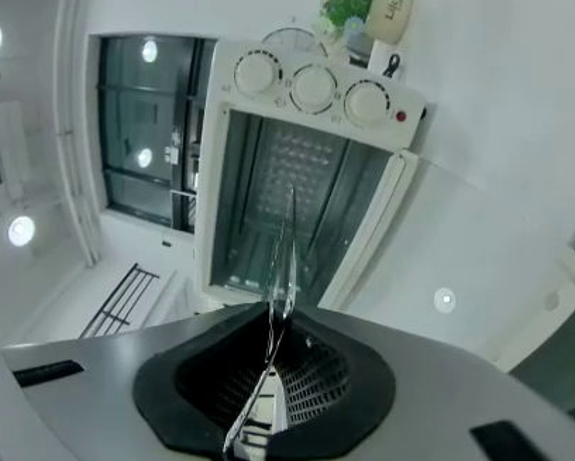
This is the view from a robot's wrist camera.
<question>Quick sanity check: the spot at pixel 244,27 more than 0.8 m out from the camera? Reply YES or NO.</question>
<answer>YES</answer>
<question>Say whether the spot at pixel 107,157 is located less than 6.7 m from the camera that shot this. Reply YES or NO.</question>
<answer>YES</answer>
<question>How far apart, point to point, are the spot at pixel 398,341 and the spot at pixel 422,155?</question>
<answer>0.23 m</answer>
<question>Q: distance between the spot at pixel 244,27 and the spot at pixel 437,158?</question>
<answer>2.96 m</answer>
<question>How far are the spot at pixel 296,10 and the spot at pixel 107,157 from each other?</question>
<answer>4.06 m</answer>
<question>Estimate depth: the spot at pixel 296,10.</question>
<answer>1.72 m</answer>
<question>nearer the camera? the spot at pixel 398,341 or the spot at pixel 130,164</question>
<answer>the spot at pixel 398,341</answer>
